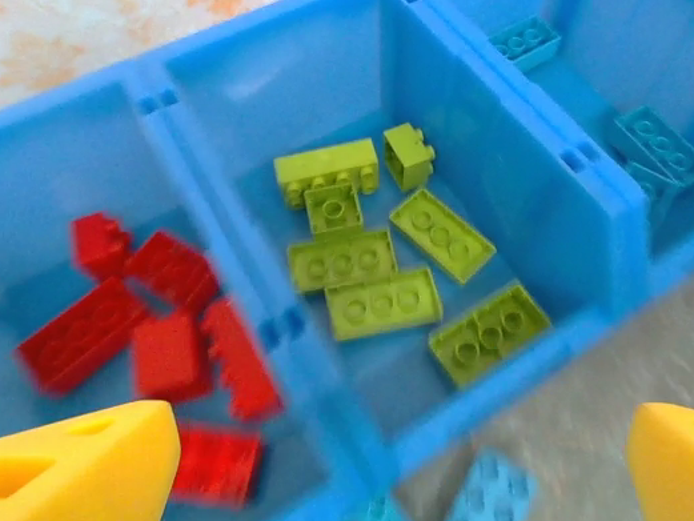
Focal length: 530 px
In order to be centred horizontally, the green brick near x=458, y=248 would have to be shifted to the left.
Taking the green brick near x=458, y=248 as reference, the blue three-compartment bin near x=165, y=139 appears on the left side in the photo.
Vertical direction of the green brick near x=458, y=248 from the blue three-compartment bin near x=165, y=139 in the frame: down
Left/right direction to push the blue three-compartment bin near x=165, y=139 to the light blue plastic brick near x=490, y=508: right.
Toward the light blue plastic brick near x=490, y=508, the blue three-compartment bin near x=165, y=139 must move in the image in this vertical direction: down.
